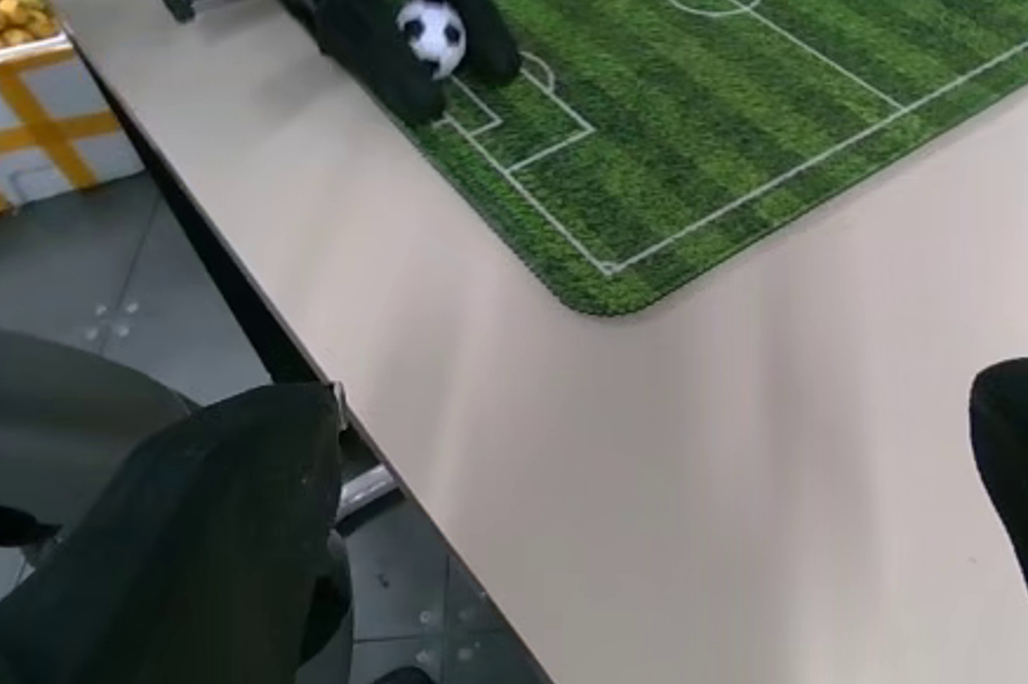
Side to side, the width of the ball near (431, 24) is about 0.02 meters.
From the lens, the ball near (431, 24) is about 0.27 meters away.
